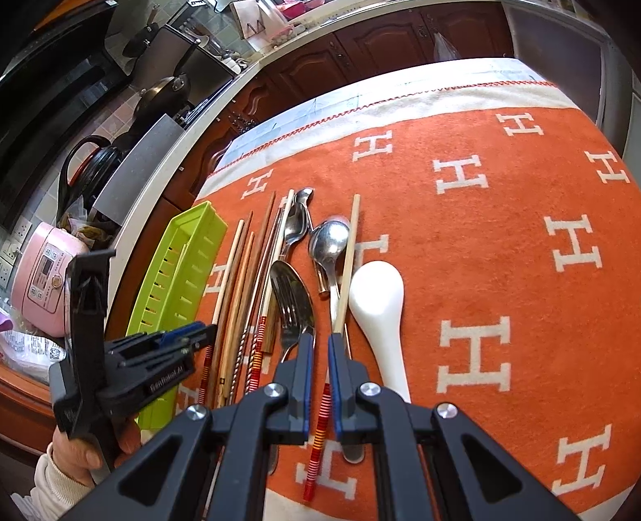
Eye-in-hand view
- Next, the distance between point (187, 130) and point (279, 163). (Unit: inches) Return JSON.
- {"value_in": 16.4}
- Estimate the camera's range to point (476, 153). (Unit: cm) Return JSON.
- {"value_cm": 18.5}
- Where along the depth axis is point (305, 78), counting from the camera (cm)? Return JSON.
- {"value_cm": 90.7}
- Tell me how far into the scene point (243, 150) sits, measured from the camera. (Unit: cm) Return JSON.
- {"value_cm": 47.1}
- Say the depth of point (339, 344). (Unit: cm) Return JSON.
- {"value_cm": 10.7}
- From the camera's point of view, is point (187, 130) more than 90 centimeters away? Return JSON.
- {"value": false}
